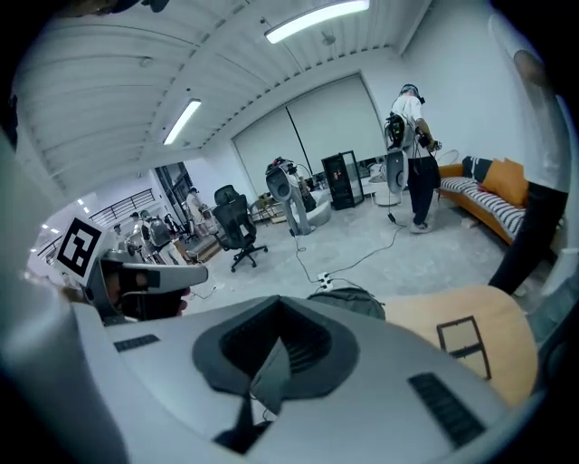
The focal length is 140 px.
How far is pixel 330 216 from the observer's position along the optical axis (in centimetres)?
229.4

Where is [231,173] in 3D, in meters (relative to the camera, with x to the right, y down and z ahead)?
(-1.484, -1.553, 3.427)

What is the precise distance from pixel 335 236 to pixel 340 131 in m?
2.095

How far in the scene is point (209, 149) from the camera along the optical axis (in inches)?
128.20

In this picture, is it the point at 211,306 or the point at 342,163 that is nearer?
the point at 211,306

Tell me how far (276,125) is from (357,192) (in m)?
2.242

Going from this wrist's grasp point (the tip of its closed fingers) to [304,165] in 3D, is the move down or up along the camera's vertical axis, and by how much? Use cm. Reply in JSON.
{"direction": "up", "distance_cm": 149.0}

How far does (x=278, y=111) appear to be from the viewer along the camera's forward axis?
2.389 metres

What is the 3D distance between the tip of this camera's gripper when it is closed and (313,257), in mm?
1482

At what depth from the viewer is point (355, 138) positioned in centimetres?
216.8

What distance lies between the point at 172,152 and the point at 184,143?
0.792 metres

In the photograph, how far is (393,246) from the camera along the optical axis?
1.146m

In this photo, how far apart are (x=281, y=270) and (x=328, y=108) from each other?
2.994 metres

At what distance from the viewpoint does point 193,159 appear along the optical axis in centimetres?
320.4

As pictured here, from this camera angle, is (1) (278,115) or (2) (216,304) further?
(1) (278,115)

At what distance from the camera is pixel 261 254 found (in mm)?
2091

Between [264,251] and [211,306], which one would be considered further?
[264,251]

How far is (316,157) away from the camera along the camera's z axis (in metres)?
2.651

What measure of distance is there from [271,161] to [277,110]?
1173 mm

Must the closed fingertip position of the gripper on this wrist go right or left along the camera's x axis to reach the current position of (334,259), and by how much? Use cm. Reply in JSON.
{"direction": "right", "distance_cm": 51.5}

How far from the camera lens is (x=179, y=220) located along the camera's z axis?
603.6 centimetres

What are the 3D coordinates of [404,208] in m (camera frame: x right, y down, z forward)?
(1.722, -0.312, 1.595)

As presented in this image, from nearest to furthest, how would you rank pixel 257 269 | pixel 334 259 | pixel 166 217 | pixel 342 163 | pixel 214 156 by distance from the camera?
pixel 334 259 → pixel 257 269 → pixel 342 163 → pixel 214 156 → pixel 166 217

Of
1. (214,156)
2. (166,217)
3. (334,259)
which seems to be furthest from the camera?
(166,217)

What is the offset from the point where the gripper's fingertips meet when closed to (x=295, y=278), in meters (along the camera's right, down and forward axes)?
(0.106, 0.435, 1.233)

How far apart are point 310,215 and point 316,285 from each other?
4.232 ft

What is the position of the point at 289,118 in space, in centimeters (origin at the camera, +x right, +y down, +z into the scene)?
(7.3, -236.8, 241.0)
